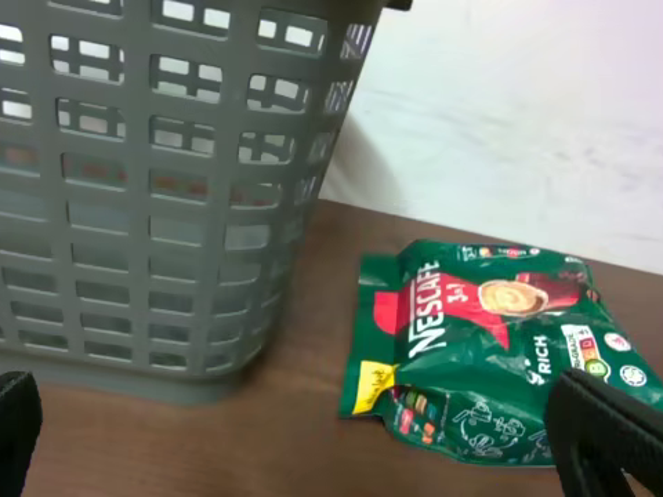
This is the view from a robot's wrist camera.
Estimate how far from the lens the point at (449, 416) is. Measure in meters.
0.289
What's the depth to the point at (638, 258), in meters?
0.657
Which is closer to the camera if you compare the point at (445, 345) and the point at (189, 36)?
point at (189, 36)
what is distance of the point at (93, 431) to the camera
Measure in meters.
0.260
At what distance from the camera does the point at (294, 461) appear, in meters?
0.276
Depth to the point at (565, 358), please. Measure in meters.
0.291
